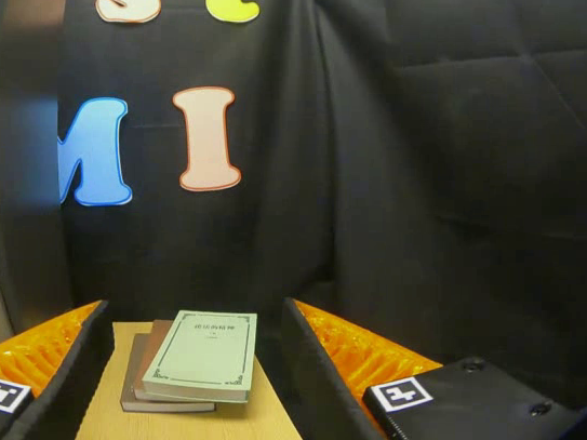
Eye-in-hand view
From the lens, the spot at (264,5) is about eighty-three centimetres away.
The camera sees the spot at (85,157) at a depth of seventy-four centimetres.
Measured from the camera, the spot at (157,35) is seventy-five centimetres away.
Judging by eye, the spot at (427,142) is seventy-four centimetres from the camera.
The 3D distance between the spot at (85,157) and the spot at (427,142) comes to eighty-three centimetres.
